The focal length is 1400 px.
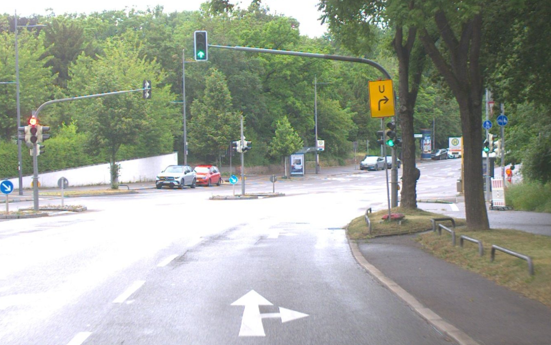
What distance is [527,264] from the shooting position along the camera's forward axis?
19414mm

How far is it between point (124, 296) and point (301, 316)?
314 centimetres

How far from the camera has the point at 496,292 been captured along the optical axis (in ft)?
57.6

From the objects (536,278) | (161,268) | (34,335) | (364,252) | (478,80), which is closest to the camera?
(34,335)

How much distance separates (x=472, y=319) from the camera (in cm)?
1438

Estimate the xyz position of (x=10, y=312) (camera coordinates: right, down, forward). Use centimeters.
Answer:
(-294, 154, 1550)

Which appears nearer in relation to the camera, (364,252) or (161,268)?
(161,268)

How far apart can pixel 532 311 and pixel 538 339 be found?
290 cm

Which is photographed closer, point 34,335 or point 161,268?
point 34,335

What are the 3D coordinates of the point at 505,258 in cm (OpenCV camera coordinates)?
(336, 125, 2044)

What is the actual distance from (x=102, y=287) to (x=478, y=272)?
18.4ft

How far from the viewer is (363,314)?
15428 millimetres

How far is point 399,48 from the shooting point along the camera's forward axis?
39832 mm

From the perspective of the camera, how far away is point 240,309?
15740 millimetres

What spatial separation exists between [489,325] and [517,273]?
5084 mm

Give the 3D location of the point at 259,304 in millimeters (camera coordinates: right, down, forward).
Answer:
(-190, 1527, 16328)

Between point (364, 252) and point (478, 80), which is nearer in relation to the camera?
point (364, 252)

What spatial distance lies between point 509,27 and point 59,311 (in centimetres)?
2207

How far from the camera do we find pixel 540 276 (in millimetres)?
17579

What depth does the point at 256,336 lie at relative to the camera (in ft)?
43.5

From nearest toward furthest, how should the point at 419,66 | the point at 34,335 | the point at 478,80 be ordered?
1. the point at 34,335
2. the point at 478,80
3. the point at 419,66

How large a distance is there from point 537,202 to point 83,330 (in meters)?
32.5

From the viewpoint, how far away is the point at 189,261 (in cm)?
2448
